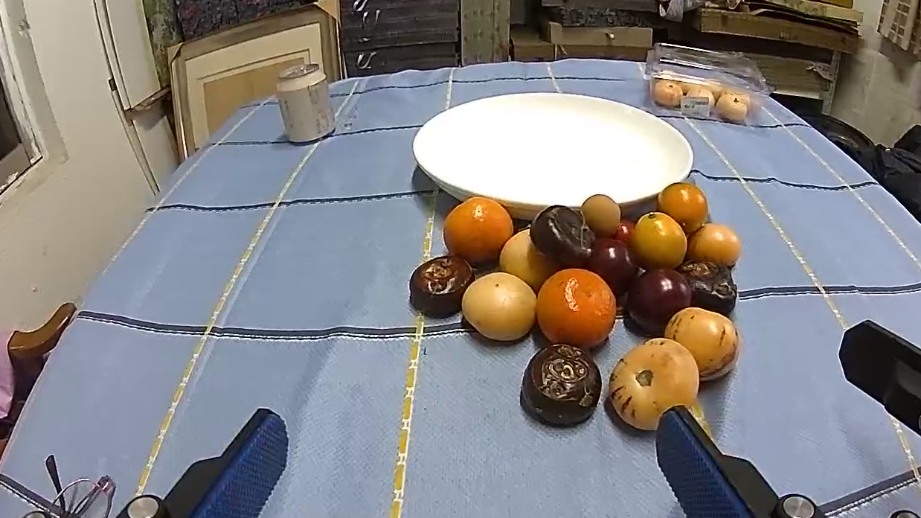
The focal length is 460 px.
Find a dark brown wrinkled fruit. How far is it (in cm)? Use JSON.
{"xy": [559, 234], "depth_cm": 25.8}
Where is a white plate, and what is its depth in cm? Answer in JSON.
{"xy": [530, 152], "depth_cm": 44.4}
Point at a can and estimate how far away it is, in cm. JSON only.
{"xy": [303, 92], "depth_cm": 48.4}
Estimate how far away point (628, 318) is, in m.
0.278
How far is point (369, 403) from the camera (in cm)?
24.3
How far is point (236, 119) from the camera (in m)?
0.614
